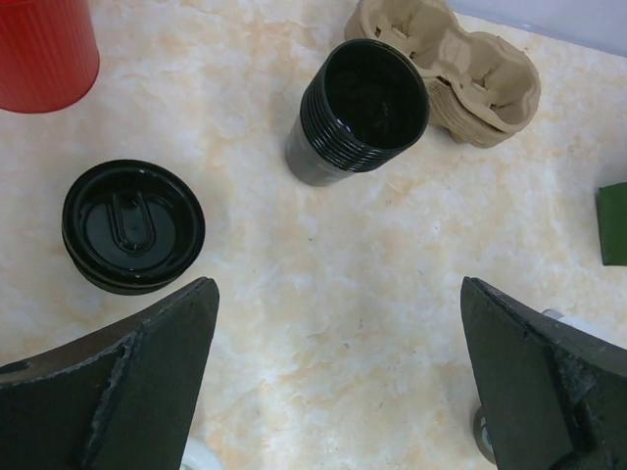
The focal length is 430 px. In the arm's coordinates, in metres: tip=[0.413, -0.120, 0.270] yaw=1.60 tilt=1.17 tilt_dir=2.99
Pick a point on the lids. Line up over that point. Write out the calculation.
Lids: at (133, 228)
Where the gripper would land: (225, 324)
Gap right in the picture ≈ -0.079 m
Gap up in the picture ≈ 0.063 m
Picture right, in the arm's axes = (cos(yaw), sin(yaw)) = (cos(1.60), sin(1.60)) = (-0.029, 1.000)
Picture up, in the arm's axes = (-sin(yaw), cos(yaw)) = (-1.000, -0.029)
Move = gap right × picture right + gap up × picture up = -0.079 × (-0.029, 1.000) + 0.063 × (-1.000, -0.029) = (-0.061, -0.081) m
New position = tip + move = (0.413, -0.120) + (-0.061, -0.081) = (0.352, -0.201) m
Length of the move = √((-0.061)² + (-0.081)²) = 0.101 m
Lined up to begin with (within 0.02 m)? 0.101 ≥ 0.02, so no
